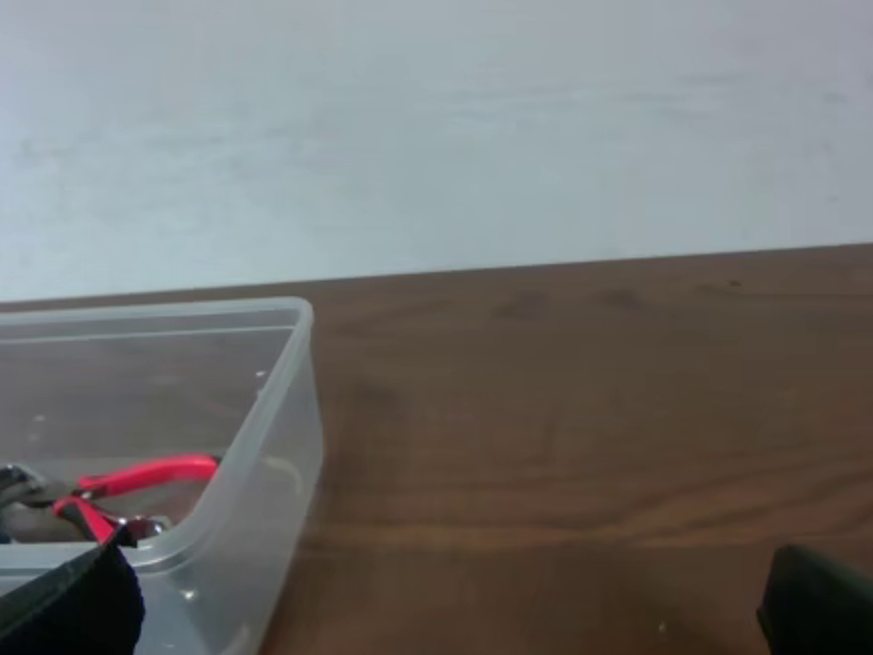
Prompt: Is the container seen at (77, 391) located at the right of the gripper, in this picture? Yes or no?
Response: No

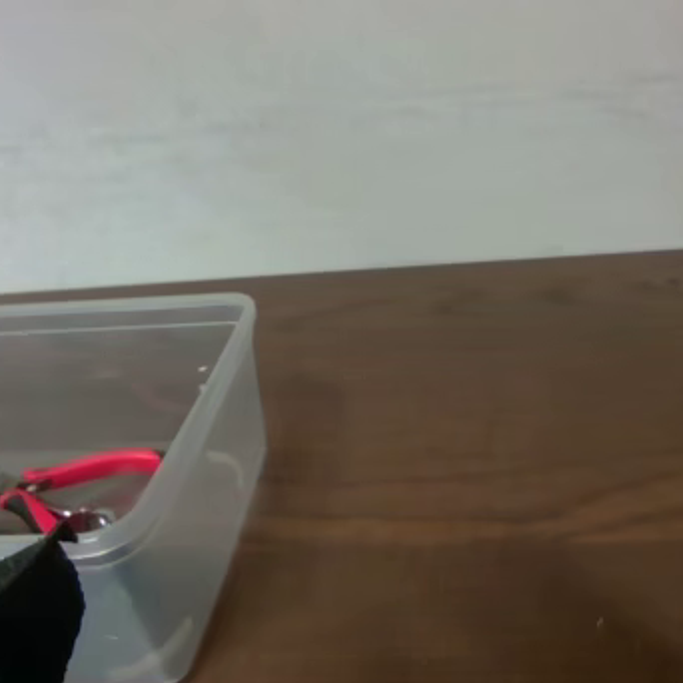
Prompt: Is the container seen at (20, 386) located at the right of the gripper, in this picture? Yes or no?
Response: No

